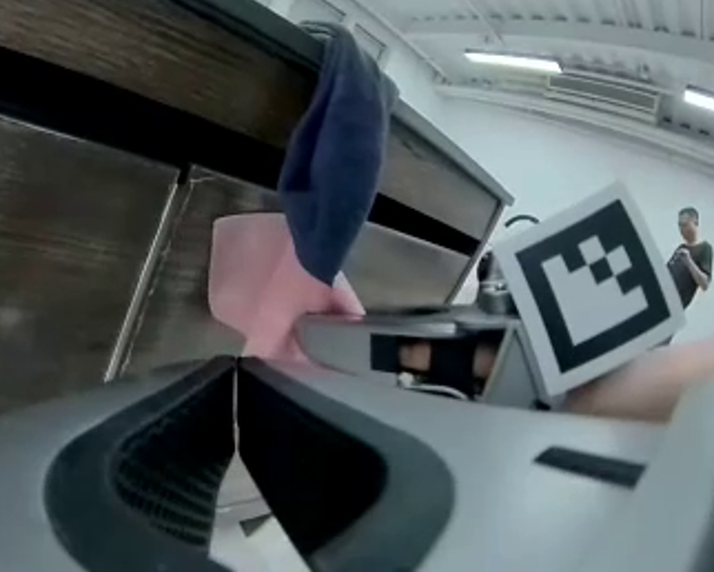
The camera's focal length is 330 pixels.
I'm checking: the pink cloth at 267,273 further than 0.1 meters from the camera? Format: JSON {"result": true}
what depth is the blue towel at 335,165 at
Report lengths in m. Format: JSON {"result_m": 0.154}
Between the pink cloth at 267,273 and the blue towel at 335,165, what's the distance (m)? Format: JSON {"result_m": 0.093}
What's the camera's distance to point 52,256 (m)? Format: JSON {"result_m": 0.124}
